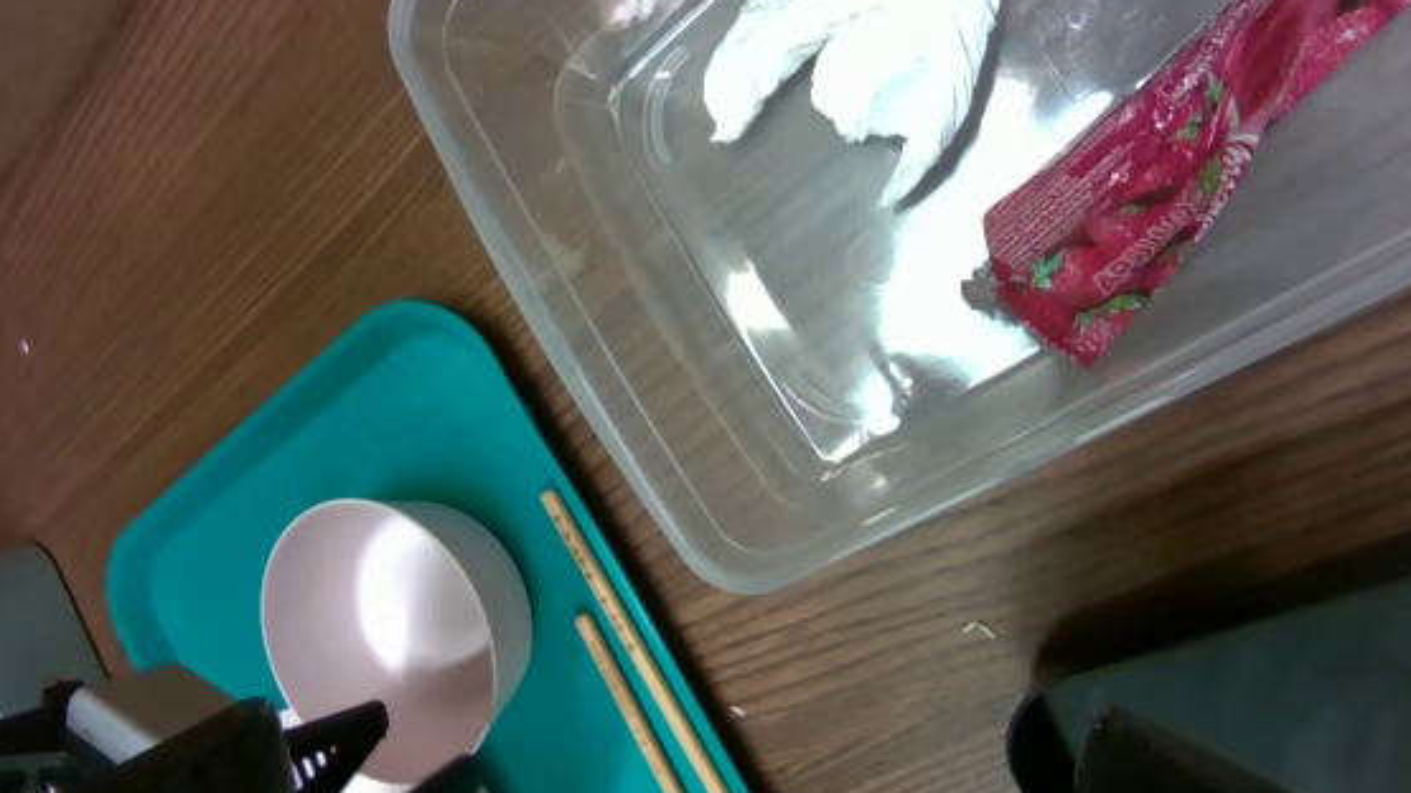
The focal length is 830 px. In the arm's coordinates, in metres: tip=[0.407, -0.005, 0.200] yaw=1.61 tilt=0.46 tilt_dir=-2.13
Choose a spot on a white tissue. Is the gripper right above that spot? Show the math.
White tissue: pixel (898, 41)
Where the gripper would land: (854, 518)
Error right in the picture ~ -0.006 m, ignoring height (the point only appears right of the landing spot because of the viewpoint)
Error up in the picture ~ 0.125 m
Picture right, in the arm's axes = (cos(yaw), sin(yaw)) = (cos(1.61), sin(1.61)) = (-0.039, 0.999)
Picture up, in the arm's axes = (-sin(yaw), cos(yaw)) = (-0.999, -0.039)
Move = error right * picture right + error up * picture up = -0.006 * (-0.039, 0.999) + 0.125 * (-0.999, -0.039) = (-0.125, -0.011) m
Target = tip + move = (0.407, -0.005) + (-0.125, -0.011) = (0.282, -0.016) m
Distance to move = sqrt((-0.125)**2 + (-0.011)**2) = 0.125 m
Lined up (within 0.02 m)? 0.125 >= 0.02, so no
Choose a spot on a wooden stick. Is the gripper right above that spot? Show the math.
Wooden stick: pixel (603, 590)
Where the gripper would land: (854, 518)
Error right in the picture ~ -0.115 m
Error up in the picture ~ -0.065 m
Picture right, in the arm's axes = (cos(yaw), sin(yaw)) = (cos(1.61), sin(1.61)) = (-0.039, 0.999)
Picture up, in the arm's axes = (-sin(yaw), cos(yaw)) = (-0.999, -0.039)
Move = error right * picture right + error up * picture up = -0.115 * (-0.039, 0.999) + (-0.065) * (-0.999, -0.039) = (0.069, -0.112) m
Target = tip + move = (0.407, -0.005) + (0.069, -0.112) = (0.476, -0.117) m
Distance to move = sqrt(0.069**2 + (-0.112)**2) = 0.132 m
Lined up (within 0.02 m)? 0.132 >= 0.02, so no
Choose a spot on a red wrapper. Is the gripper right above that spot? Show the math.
Red wrapper: pixel (1097, 230)
Where the gripper would land: (854, 518)
Error right in the picture ~ 0.050 m
Error up in the picture ~ 0.070 m
Picture right, in the arm's axes = (cos(yaw), sin(yaw)) = (cos(1.61), sin(1.61)) = (-0.039, 0.999)
Picture up, in the arm's axes = (-sin(yaw), cos(yaw)) = (-0.999, -0.039)
Move = error right * picture right + error up * picture up = 0.050 * (-0.039, 0.999) + 0.070 * (-0.999, -0.039) = (-0.072, 0.047) m
Target = tip + move = (0.407, -0.005) + (-0.072, 0.047) = (0.335, 0.042) m
Distance to move = sqrt((-0.072)**2 + 0.047**2) = 0.086 m
Lined up (within 0.02 m)? 0.086 >= 0.02, so no
